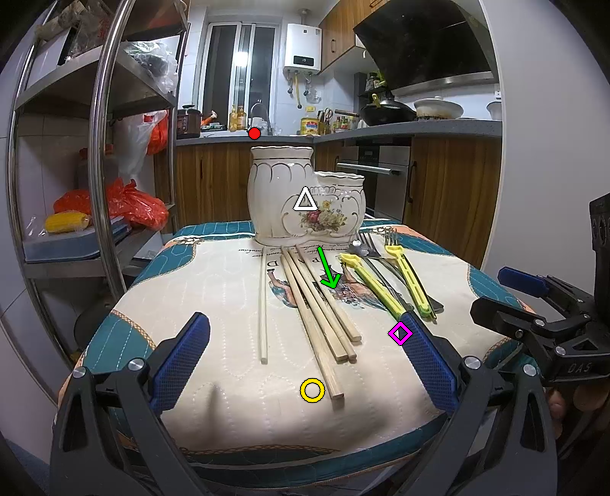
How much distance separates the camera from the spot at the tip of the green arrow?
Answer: 22.6 cm
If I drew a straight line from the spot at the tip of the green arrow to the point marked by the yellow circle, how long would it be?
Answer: 12.3 cm
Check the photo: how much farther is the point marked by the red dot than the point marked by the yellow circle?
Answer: 181.3 cm
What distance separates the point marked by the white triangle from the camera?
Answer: 29.6 cm
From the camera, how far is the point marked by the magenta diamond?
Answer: 10.6 cm
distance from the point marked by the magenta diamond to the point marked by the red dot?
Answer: 218.5 cm
